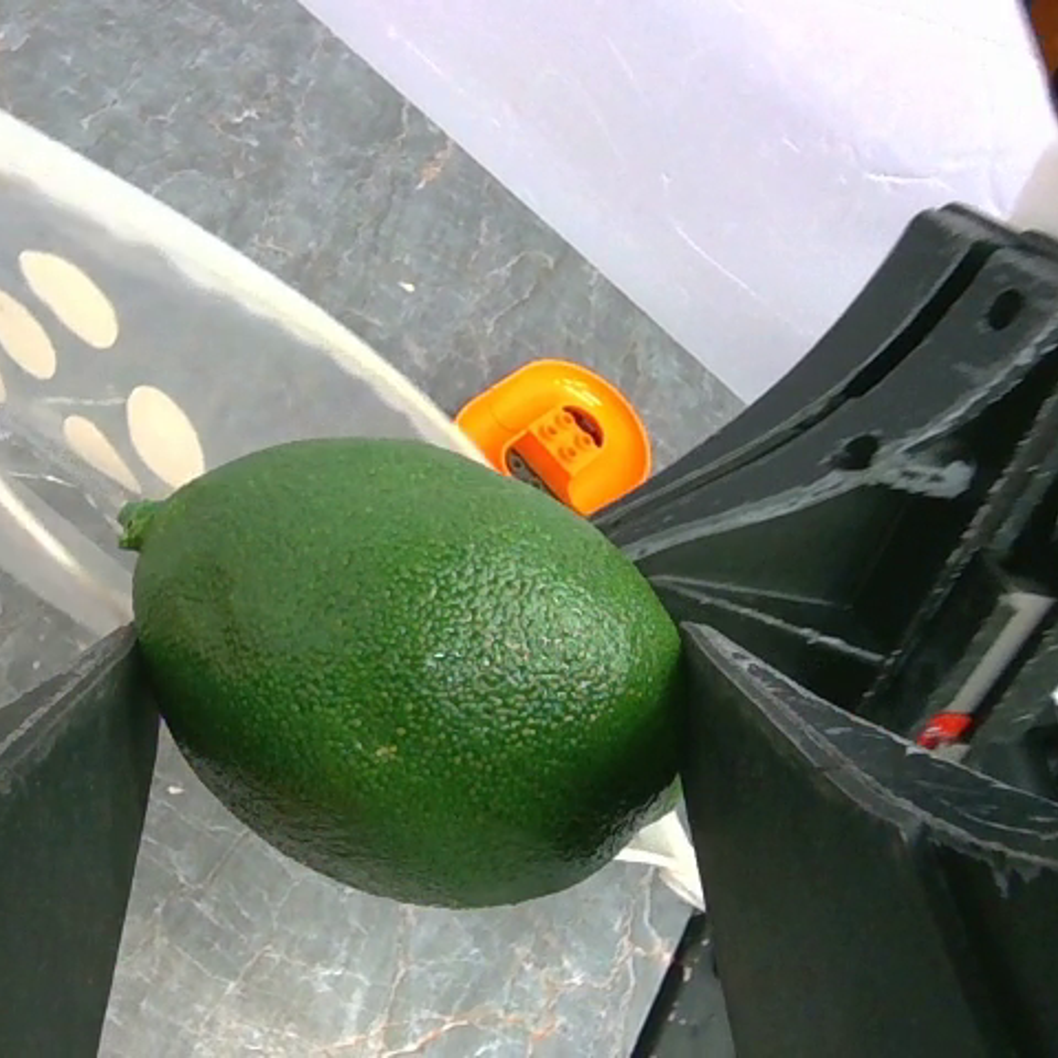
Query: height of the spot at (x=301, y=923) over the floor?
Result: 0.0 cm.
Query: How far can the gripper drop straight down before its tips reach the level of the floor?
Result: 26.3 cm.
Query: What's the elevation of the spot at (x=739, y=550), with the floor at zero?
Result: 27.0 cm.
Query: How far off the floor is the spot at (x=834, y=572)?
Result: 27.3 cm.
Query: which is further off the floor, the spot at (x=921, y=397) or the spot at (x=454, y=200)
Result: The spot at (x=921, y=397).
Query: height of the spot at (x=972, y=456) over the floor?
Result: 30.5 cm.
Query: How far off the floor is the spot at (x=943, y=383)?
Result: 31.1 cm.
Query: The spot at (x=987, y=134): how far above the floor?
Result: 20.9 cm.
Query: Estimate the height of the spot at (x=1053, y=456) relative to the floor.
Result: 31.4 cm.
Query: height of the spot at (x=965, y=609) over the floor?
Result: 28.8 cm.
